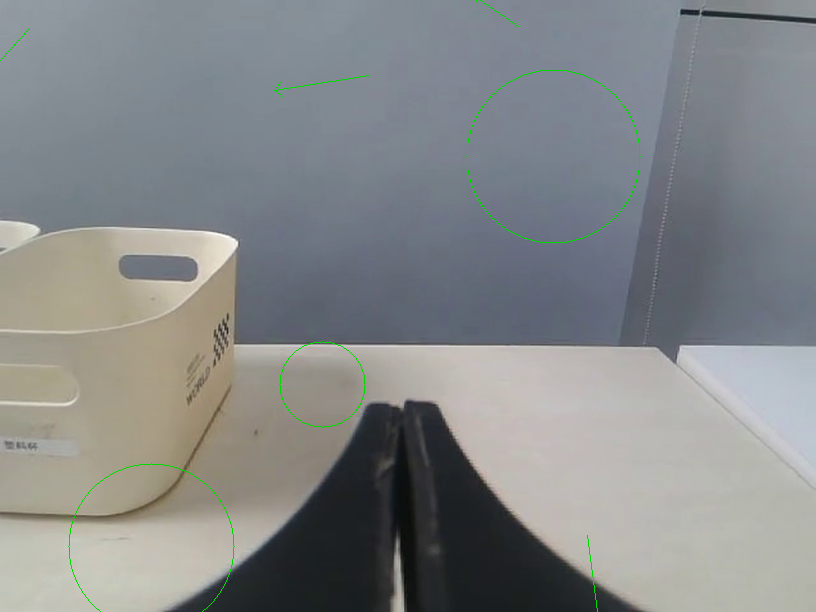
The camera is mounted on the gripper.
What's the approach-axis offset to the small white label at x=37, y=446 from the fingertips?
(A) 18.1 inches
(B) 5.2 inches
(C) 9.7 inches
C
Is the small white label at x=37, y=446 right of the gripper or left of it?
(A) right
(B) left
B
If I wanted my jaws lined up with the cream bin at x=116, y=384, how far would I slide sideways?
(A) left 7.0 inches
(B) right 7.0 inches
A
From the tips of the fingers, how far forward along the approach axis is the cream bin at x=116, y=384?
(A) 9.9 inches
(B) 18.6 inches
A
